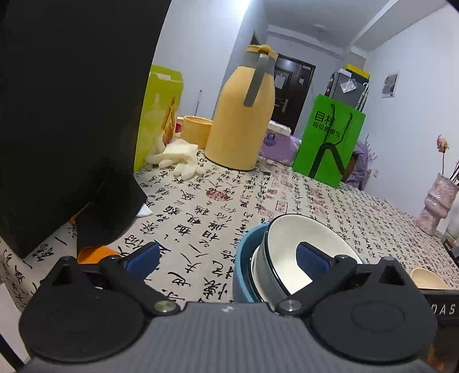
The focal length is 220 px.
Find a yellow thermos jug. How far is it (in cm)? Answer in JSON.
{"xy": [246, 102], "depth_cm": 44.0}
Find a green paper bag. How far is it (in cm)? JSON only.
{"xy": [332, 132], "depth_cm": 60.4}
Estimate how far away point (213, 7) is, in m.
2.136
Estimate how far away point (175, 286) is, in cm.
19.2
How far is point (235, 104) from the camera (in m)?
0.460
